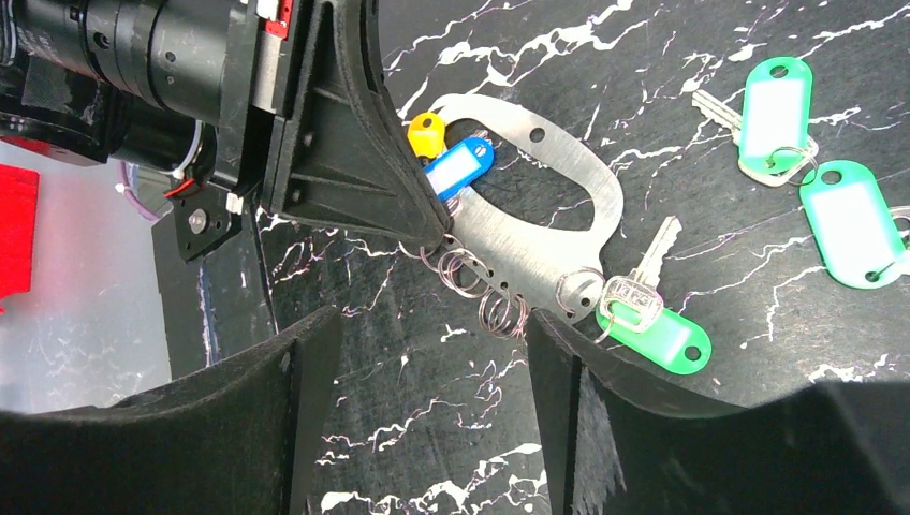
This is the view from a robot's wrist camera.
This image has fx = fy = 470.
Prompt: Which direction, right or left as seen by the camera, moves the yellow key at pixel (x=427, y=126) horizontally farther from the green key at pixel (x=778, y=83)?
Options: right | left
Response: left

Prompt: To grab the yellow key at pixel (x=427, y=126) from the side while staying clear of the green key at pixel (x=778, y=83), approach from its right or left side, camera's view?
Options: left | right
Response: left

